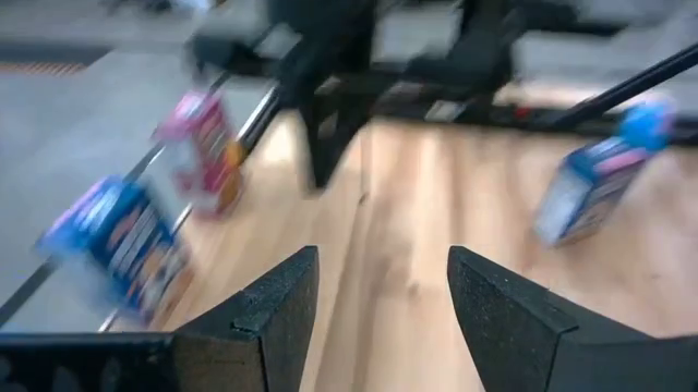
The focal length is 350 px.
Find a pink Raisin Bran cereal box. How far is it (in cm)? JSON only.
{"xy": [202, 151], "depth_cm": 34.8}
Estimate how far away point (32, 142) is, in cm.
207.6
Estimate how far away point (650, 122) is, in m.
0.398
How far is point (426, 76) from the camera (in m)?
0.211
